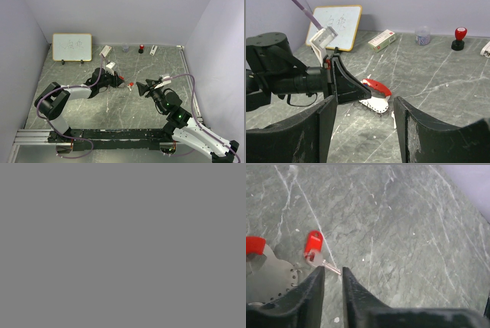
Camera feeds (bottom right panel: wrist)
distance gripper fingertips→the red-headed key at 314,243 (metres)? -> 0.129 m
